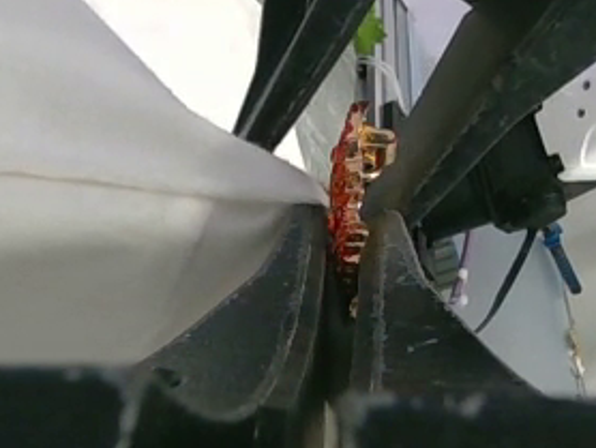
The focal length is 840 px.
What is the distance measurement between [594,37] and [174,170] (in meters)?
0.088

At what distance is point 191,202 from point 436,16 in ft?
2.521

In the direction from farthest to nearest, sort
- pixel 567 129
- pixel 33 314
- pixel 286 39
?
1. pixel 567 129
2. pixel 33 314
3. pixel 286 39

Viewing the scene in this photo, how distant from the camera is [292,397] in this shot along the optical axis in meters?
0.074

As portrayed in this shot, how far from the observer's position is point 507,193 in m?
0.601

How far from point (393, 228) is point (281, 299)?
0.113ft

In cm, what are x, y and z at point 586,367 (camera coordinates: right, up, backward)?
(54.2, -26.9, -156.4)

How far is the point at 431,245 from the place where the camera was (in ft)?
2.240

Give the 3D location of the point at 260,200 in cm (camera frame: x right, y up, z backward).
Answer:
(-0.7, 0.5, -16.5)

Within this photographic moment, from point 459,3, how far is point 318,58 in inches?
30.40

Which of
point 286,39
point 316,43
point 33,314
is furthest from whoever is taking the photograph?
point 33,314

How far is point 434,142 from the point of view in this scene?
0.157m

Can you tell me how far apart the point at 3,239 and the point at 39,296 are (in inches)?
0.59

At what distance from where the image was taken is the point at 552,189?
57.5 centimetres

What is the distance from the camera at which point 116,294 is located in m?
0.189

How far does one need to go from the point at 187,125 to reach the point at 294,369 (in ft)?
0.339

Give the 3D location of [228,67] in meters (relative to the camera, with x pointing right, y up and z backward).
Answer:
(-0.038, 0.088, -0.470)

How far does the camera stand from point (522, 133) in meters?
0.584

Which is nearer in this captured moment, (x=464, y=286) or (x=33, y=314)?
(x=33, y=314)

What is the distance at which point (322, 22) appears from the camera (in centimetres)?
14.6

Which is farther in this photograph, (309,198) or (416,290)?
(309,198)

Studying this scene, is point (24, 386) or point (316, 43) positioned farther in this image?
point (316, 43)

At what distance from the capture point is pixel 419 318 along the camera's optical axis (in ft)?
0.313
